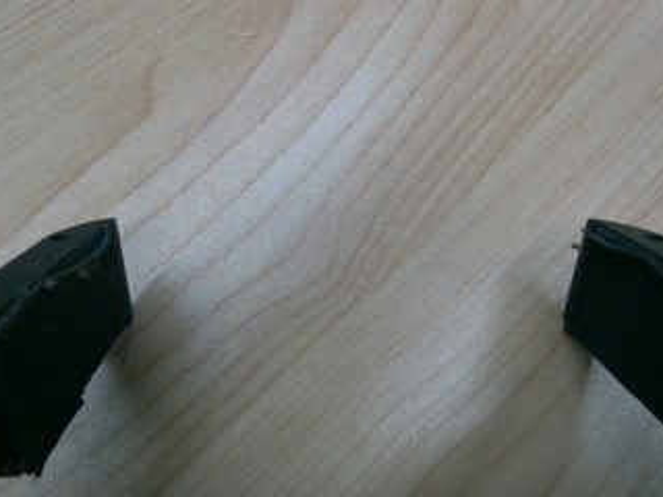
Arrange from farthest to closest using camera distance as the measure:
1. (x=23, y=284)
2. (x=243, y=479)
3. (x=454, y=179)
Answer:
(x=454, y=179) → (x=243, y=479) → (x=23, y=284)

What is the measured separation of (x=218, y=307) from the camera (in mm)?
94

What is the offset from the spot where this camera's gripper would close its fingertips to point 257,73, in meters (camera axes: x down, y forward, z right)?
(-0.049, 0.007, -0.025)

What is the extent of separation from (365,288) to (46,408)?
0.200 ft

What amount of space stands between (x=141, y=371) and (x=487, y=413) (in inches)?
2.71

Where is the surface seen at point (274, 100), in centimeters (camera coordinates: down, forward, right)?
(-3.8, 11.6, -1.5)

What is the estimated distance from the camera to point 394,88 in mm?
119

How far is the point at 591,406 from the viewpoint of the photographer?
9.0 centimetres

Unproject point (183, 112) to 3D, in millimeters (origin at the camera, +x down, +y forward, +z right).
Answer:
(-35, 114, -38)

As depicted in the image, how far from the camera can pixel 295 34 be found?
12.5 centimetres

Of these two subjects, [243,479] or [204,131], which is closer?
[243,479]

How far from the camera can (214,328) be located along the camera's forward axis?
9.3 cm

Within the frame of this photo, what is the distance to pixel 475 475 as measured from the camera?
0.08 m

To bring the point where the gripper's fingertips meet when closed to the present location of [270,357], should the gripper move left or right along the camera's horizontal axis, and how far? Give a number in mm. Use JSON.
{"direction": "left", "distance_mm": 18}

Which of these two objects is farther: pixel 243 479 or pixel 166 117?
pixel 166 117

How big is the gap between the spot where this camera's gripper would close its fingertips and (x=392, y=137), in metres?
0.03

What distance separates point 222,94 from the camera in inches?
4.58

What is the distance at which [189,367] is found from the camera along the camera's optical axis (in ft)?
0.29

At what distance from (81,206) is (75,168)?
11mm

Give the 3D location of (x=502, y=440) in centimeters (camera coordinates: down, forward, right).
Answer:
(3.7, 8.7, 3.2)

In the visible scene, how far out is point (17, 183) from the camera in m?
0.10

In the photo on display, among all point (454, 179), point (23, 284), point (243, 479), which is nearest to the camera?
point (23, 284)

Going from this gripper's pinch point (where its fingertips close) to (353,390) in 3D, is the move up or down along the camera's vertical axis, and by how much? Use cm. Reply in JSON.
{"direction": "down", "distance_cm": 2.6}

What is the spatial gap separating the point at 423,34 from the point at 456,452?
10.7 centimetres

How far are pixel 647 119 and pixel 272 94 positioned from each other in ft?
0.32

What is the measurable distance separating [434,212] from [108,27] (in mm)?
104

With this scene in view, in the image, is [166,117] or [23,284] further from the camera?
[166,117]
